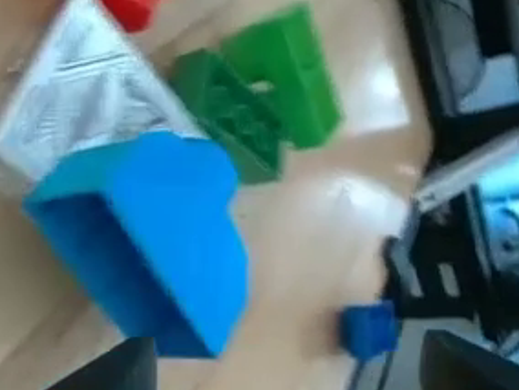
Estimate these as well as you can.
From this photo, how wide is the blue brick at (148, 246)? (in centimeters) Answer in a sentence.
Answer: The width across the blue brick at (148, 246) works out to 5.9 cm.
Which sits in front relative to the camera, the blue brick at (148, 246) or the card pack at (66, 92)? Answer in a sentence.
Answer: Looking at the blue brick at (148, 246) and the card pack at (66, 92), the camera sits closer to the blue brick.
